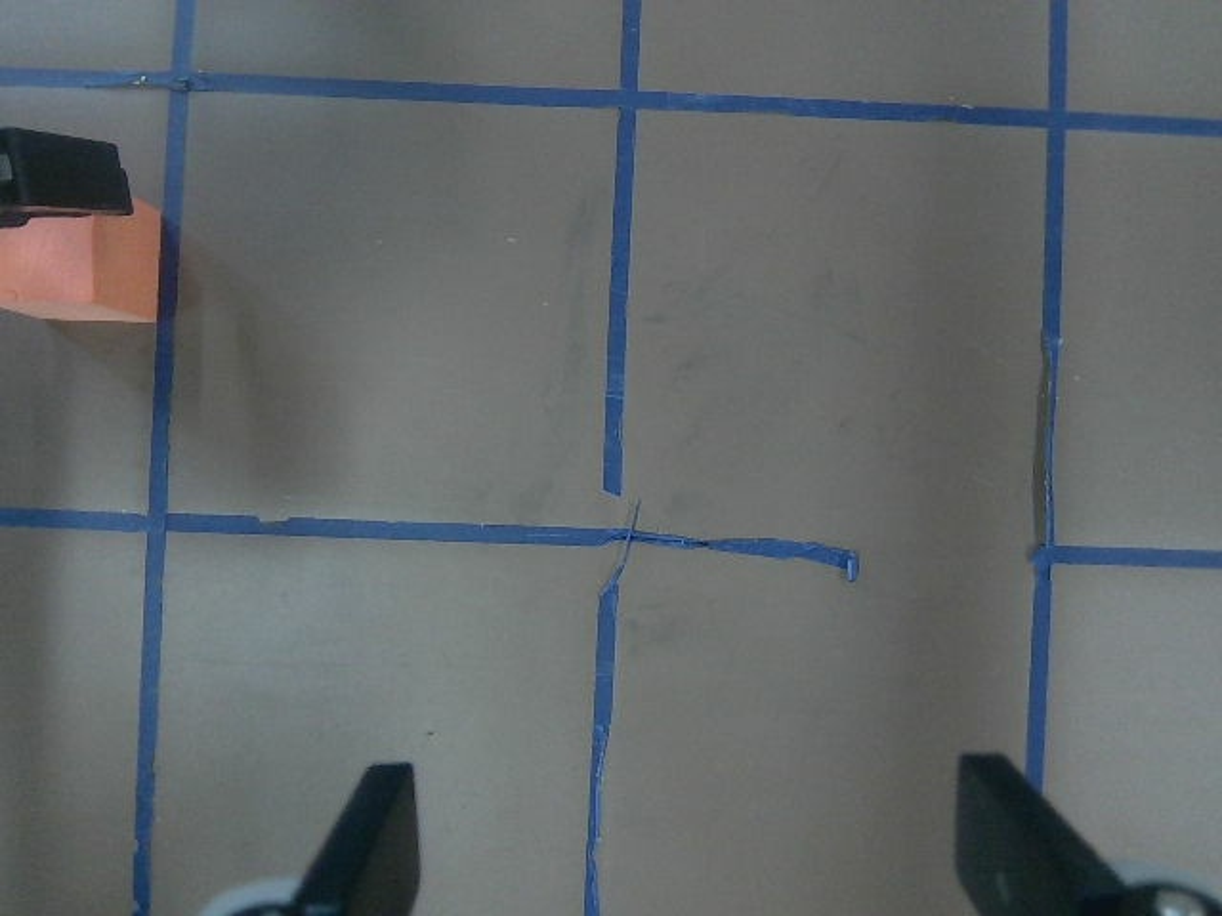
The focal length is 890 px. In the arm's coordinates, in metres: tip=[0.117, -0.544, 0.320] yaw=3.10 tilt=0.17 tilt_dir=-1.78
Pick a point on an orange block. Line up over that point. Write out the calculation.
Orange block: at (69, 268)
Spot straight below the gripper: (627, 607)
Gap right in the image ≈ -0.261 m
Gap up in the image ≈ 0.172 m
Image right, in the arm's axes = (cos(yaw), sin(yaw)) = (cos(3.10), sin(3.10)) = (-0.999, 0.042)
Image up, in the arm's axes = (-sin(yaw), cos(yaw)) = (-0.042, -0.999)
Move = gap right × image right + gap up × image up = -0.261 × (-0.999, 0.042) + 0.172 × (-0.042, -0.999) = (0.254, -0.183) m
Target = tip + move = (0.117, -0.544) + (0.254, -0.183) = (0.371, -0.727) m
Length of the move = √(0.254² + (-0.183)²) = 0.313 m
Already lined up (within 0.02 m)? 0.313 ≥ 0.02, so no
